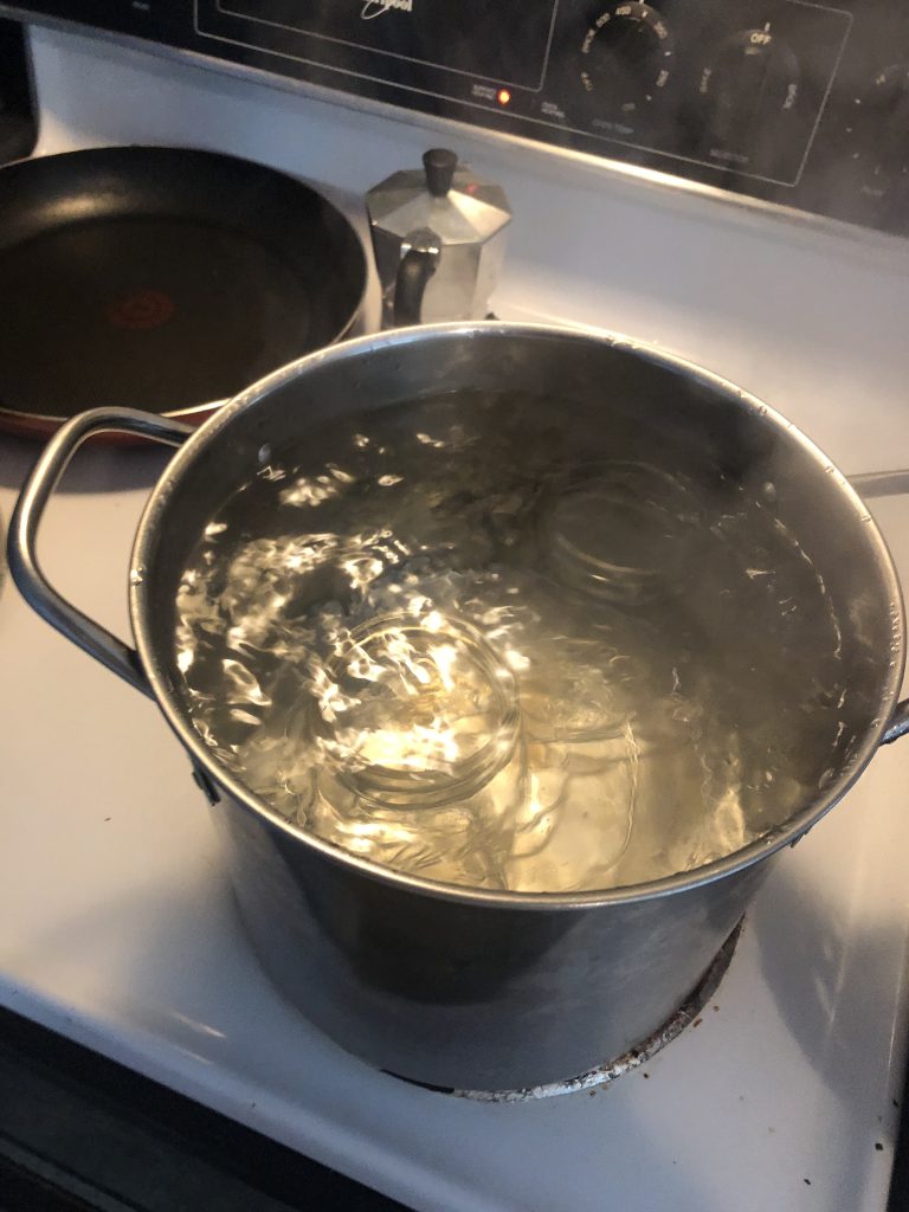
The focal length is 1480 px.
(1) Ignore everything else; how wide is the pan handle @ (32, 522)?
Solution: The width of the pan handle @ (32, 522) is 0.085 m.
